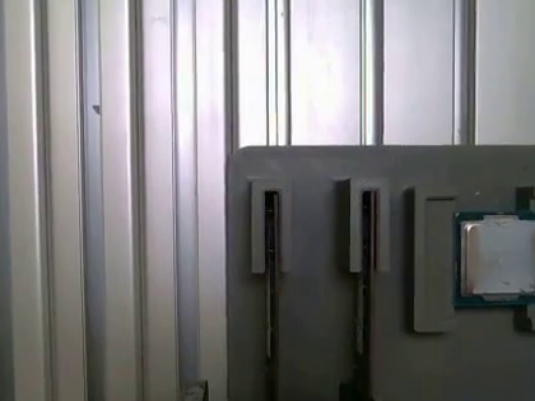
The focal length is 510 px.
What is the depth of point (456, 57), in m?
0.210
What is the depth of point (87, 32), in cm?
21.1
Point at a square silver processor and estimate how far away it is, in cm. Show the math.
Pixel: (502, 264)
Edges: (501, 215), (501, 298)
Span in pixels = 298 - 215 = 83 px
Actual span ≈ 3.3 cm
Depth = focal length × actual span / span in pixels = 510 × 3.3 / 83 = 20.3 cm
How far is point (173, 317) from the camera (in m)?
0.216
